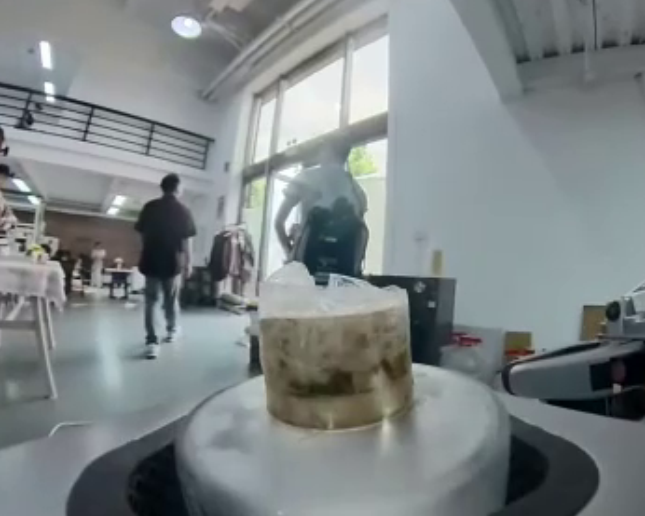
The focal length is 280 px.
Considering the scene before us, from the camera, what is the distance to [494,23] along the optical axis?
1187 millimetres

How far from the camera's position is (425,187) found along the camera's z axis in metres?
2.423

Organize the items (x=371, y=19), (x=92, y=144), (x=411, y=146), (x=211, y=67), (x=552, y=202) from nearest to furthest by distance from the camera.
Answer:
(x=552, y=202) < (x=411, y=146) < (x=371, y=19) < (x=92, y=144) < (x=211, y=67)

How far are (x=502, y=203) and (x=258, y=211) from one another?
158.38 inches

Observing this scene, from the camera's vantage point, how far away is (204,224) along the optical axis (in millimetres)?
5885

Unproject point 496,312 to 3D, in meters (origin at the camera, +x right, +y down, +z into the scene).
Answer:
(1.343, 0.426, 1.930)

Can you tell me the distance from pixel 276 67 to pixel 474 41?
4.244 m

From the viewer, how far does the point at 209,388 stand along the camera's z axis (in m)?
1.781

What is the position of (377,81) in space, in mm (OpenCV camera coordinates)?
(693, -2319, 3258)

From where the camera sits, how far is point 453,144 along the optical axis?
223.3 centimetres

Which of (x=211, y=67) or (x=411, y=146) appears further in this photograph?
(x=211, y=67)

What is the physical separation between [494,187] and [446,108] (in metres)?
0.907

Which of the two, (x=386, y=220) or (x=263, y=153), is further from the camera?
(x=263, y=153)

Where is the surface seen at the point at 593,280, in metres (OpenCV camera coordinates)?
(1.833, 0.161, 1.432)

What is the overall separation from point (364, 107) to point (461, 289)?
264.1cm

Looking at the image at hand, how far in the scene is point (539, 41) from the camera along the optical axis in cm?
142.9

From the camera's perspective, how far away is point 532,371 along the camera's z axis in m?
0.165

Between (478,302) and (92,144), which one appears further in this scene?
(92,144)

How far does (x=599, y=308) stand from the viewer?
4.500 ft

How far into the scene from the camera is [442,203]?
2303 mm

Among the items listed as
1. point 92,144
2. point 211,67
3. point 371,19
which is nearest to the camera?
point 371,19

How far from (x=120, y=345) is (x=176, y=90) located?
18.281 feet

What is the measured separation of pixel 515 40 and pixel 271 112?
4.452m
